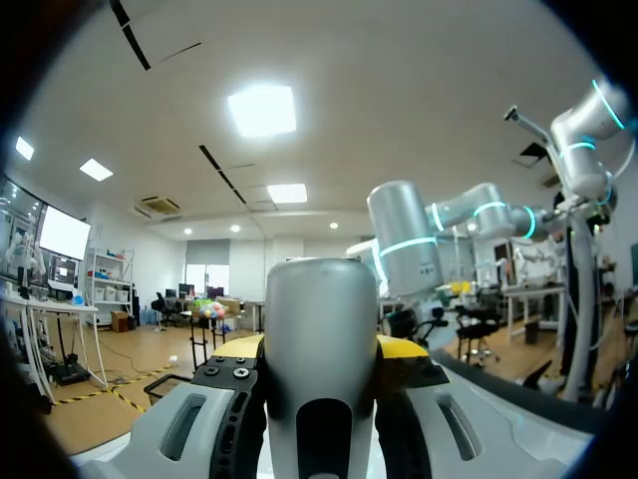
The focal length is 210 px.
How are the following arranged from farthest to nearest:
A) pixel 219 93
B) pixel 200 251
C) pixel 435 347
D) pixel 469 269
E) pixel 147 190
pixel 200 251, pixel 469 269, pixel 147 190, pixel 219 93, pixel 435 347

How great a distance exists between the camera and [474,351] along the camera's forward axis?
196.2 cm

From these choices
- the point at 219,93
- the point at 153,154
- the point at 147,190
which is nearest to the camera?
the point at 219,93

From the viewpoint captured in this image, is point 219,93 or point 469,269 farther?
point 469,269

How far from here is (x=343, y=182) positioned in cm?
318.9

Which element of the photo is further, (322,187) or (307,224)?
(307,224)

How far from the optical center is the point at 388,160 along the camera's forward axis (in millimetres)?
2600

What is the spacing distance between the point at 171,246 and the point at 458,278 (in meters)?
7.66

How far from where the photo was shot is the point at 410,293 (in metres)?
0.29

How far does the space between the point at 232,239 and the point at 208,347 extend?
3.17 meters

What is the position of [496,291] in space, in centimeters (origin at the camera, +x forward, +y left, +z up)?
(210.8, -234.5, -61.1)

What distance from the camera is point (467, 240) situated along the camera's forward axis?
4430mm

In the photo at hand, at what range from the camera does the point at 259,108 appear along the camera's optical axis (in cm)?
155.8

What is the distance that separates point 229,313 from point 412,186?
238.0cm

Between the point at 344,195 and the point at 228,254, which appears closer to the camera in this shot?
the point at 344,195

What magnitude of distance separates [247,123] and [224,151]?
2.139 ft

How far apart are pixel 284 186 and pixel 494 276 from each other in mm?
5335

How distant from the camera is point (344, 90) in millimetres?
1502

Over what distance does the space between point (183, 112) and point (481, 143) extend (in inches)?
137.00

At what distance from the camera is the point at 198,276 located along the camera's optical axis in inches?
191.53

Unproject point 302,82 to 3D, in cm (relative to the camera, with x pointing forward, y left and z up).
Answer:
(139.6, 18.3, 140.5)

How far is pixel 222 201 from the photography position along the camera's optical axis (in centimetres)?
350.5

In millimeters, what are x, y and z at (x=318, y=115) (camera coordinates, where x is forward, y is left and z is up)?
(1821, 55, 1316)
